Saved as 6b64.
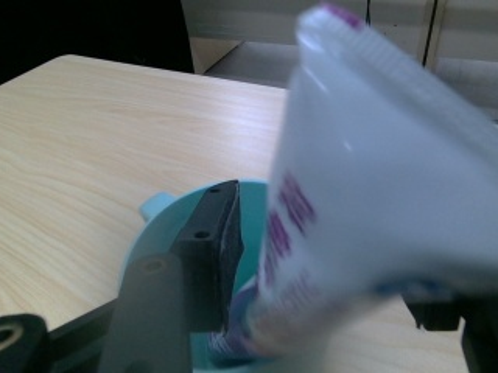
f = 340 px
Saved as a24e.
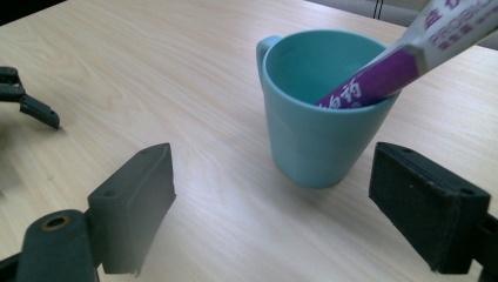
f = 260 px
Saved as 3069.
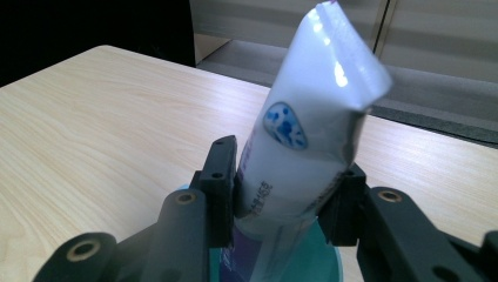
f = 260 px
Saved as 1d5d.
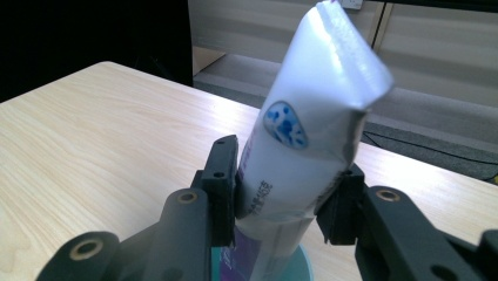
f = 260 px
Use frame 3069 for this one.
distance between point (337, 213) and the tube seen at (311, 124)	3.5 centimetres
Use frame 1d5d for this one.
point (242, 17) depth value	147.6 centimetres
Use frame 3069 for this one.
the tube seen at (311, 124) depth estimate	6.2 centimetres
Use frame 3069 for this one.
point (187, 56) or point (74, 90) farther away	point (187, 56)
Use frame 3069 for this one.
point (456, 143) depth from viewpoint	30.4 centimetres
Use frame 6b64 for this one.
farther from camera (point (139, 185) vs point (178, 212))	point (139, 185)
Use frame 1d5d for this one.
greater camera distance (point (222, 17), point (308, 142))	point (222, 17)
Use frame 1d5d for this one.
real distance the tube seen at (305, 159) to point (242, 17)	158.3 centimetres
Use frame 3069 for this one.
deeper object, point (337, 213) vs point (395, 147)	point (395, 147)
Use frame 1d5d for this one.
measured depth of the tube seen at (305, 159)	6.8 centimetres
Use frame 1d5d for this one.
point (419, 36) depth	112.5 centimetres
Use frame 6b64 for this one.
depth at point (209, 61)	203.1 centimetres
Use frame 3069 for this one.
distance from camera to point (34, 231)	25.1 centimetres
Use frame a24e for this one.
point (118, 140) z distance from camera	26.8 centimetres
